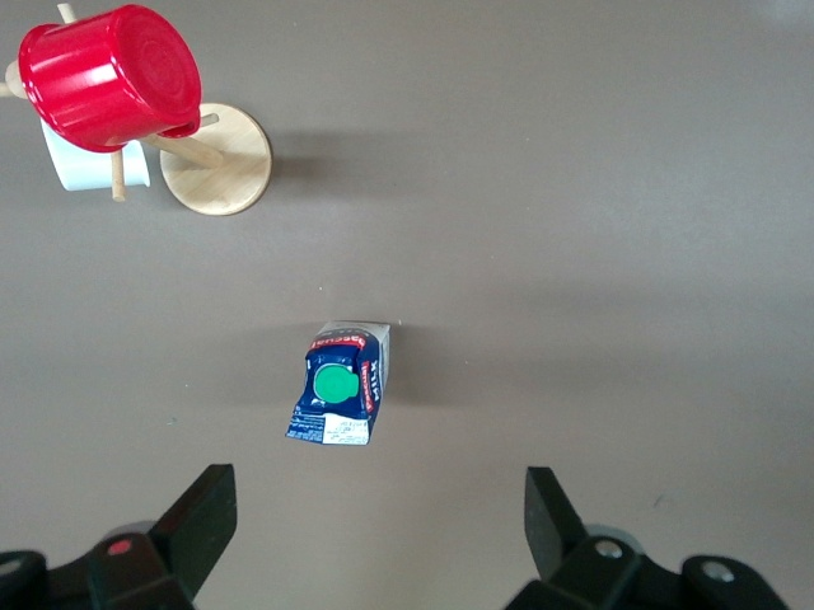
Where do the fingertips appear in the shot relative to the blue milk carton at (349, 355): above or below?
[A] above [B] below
[B]
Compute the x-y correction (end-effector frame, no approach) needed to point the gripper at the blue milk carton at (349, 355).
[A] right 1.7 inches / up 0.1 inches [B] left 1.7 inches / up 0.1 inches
[B]
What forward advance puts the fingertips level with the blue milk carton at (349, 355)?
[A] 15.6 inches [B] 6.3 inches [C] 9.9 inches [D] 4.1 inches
[C]
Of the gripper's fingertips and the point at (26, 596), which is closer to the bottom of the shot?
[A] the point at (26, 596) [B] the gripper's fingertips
[A]
